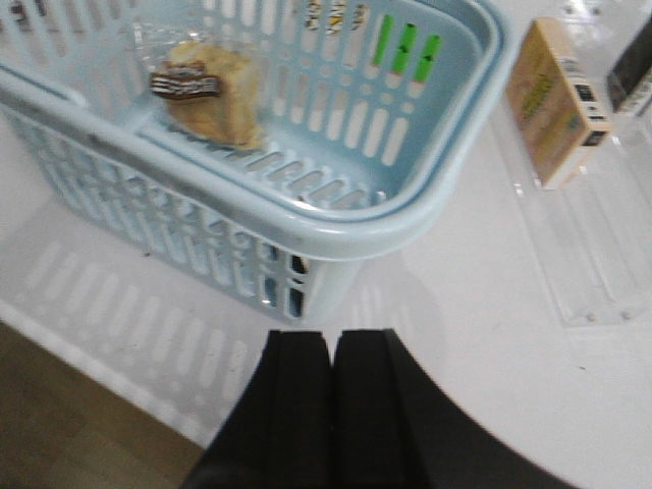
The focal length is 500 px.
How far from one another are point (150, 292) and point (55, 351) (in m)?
0.074

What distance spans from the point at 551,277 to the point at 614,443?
0.137 m

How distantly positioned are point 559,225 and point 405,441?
1.476 feet

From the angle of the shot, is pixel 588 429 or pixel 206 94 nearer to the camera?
pixel 588 429

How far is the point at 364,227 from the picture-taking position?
0.710 ft

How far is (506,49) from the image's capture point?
301 millimetres

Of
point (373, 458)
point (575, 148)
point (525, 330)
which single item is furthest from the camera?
point (575, 148)

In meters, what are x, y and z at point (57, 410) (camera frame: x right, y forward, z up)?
(-0.578, 1.103, -0.386)

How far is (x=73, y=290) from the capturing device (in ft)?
1.254

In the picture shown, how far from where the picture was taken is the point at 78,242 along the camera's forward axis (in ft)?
1.329

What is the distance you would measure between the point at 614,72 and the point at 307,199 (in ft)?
0.991

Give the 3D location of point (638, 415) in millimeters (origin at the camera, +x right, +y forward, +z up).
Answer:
(236, 379, -137)

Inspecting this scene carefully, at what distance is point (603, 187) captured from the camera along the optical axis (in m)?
0.507

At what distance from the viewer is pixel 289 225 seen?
0.215m

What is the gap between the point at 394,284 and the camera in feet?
1.371

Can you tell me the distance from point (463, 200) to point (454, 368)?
167mm

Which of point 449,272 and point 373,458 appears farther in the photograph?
point 449,272

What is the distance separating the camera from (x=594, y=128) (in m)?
0.421

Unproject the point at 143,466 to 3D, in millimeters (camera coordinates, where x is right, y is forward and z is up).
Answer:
(-375, 1057, -487)

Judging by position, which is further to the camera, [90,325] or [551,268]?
[551,268]

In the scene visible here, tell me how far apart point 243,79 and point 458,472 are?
1.296 feet

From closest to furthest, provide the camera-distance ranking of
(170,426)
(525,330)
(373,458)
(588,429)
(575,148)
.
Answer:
1. (373,458)
2. (170,426)
3. (588,429)
4. (525,330)
5. (575,148)

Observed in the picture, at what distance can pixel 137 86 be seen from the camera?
45.8 cm
